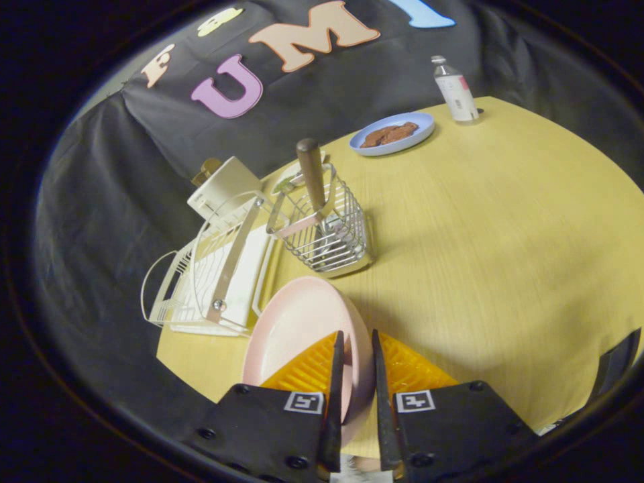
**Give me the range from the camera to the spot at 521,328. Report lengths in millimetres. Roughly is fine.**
97 mm

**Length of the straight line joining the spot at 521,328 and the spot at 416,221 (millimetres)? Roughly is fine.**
175 mm

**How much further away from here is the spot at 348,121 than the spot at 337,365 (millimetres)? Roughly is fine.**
577 mm

